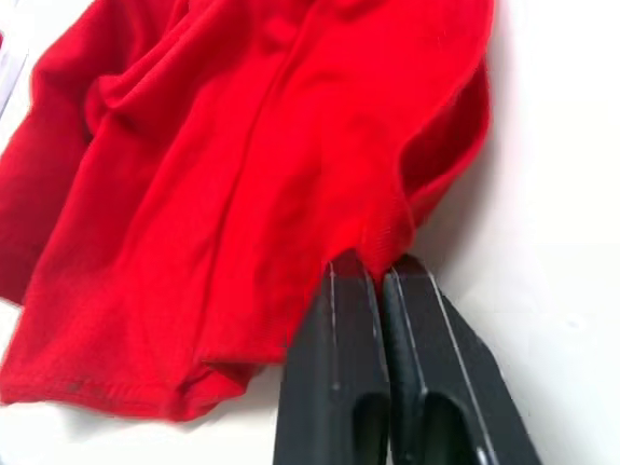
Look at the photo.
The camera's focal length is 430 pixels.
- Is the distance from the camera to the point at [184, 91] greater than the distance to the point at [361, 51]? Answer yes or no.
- yes
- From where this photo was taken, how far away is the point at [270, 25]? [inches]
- approximately 6.3 inches
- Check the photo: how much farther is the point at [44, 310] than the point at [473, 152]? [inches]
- approximately 2.3 inches
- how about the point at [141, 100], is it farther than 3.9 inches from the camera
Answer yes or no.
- yes
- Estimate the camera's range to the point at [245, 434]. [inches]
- approximately 4.2 inches
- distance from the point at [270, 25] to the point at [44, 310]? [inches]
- approximately 5.2 inches
